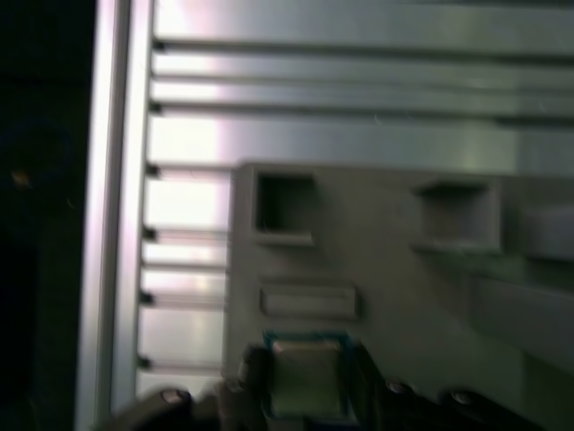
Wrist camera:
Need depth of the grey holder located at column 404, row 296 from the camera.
0.212 metres

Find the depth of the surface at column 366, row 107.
0.223 metres

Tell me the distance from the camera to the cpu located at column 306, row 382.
0.146 metres

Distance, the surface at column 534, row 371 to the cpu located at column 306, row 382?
0.157 metres

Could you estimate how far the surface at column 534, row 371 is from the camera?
0.211 metres

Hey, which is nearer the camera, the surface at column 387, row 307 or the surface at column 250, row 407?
the surface at column 250, row 407

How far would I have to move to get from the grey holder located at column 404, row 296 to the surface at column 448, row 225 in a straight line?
0.050 metres

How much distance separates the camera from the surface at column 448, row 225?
0.210 metres

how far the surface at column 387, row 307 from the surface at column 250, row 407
0.135 metres

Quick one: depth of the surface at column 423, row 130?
0.221 metres

